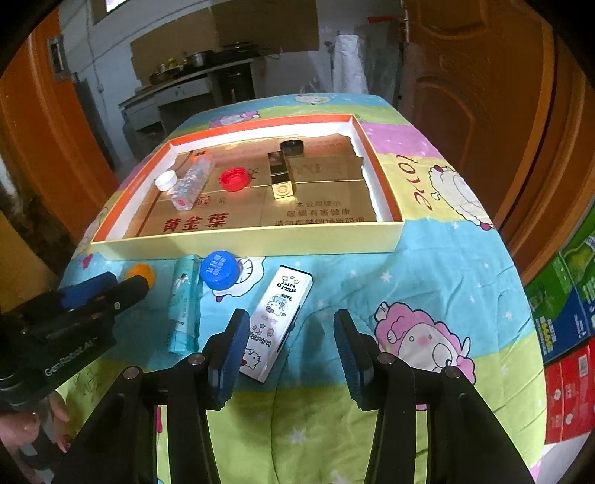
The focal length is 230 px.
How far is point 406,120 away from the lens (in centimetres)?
35.9

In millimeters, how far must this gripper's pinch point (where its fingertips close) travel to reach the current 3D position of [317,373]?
37

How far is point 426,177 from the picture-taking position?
0.231 meters

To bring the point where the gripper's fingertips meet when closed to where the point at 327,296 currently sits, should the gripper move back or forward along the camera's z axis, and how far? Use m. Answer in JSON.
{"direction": "forward", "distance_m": 0.025}

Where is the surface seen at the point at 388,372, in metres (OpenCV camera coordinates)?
(0.033, 0.041, 0.067)

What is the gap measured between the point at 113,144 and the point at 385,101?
2.967 metres

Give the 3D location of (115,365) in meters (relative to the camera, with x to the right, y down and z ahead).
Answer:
(-0.147, 0.091, 0.131)

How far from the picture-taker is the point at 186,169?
0.941 feet

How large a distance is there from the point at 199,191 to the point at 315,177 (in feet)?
0.429

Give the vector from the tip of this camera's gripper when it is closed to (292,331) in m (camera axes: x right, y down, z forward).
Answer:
(-0.002, 0.012, 0.012)

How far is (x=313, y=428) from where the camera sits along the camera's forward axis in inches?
4.04

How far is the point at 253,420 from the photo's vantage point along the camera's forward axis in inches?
4.27

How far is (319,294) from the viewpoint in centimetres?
15.5

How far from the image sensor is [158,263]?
0.624ft

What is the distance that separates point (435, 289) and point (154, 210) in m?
0.301

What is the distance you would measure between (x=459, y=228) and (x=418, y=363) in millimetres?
139

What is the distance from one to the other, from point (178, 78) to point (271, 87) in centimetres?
83.6

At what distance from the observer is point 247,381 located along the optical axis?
124 mm

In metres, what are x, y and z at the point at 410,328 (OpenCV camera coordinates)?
(0.077, 0.049, 0.132)

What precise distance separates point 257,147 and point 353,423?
327mm

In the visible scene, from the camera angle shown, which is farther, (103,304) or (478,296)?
(478,296)

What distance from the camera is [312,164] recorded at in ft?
0.807

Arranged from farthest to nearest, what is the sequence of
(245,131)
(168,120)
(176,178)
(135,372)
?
1. (168,120)
2. (245,131)
3. (176,178)
4. (135,372)

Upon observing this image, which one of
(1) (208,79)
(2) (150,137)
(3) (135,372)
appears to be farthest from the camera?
(2) (150,137)

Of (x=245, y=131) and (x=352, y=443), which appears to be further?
(x=245, y=131)

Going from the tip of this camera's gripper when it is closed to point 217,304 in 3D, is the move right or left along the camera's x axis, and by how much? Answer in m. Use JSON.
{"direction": "left", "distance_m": 0.056}

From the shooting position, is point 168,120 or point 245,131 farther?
point 168,120
